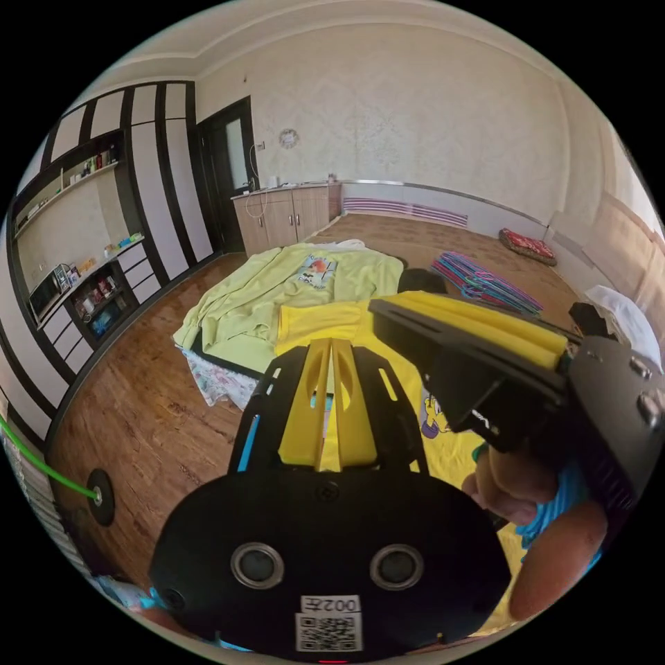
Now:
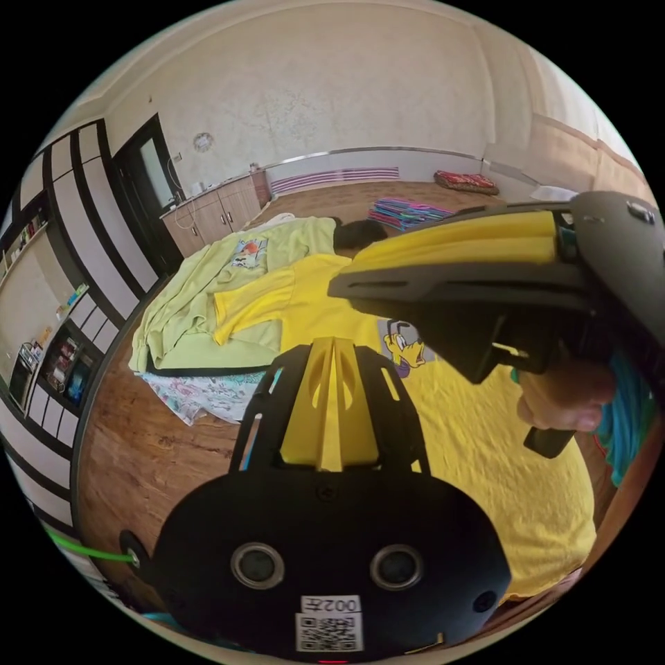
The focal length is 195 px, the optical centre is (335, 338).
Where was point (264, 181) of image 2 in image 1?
[338, 195]
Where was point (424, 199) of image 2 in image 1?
[486, 258]
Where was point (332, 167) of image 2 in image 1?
[404, 198]
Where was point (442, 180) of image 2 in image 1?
[506, 239]
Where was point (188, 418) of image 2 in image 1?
[211, 399]
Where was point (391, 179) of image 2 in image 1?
[458, 225]
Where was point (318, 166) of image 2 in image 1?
[392, 194]
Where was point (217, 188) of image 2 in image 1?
[292, 188]
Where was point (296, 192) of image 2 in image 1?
[365, 214]
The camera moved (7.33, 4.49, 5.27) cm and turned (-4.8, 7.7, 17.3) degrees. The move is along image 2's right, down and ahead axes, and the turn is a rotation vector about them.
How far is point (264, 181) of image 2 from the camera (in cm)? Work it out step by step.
Match in image 1: (338, 195)
Lens distortion: too large to triangulate
Depth by eye ≈ 173.7 cm
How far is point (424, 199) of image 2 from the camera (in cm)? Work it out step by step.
Match in image 1: (486, 258)
Lens distortion: too large to triangulate
Depth by eye ≈ 119.7 cm
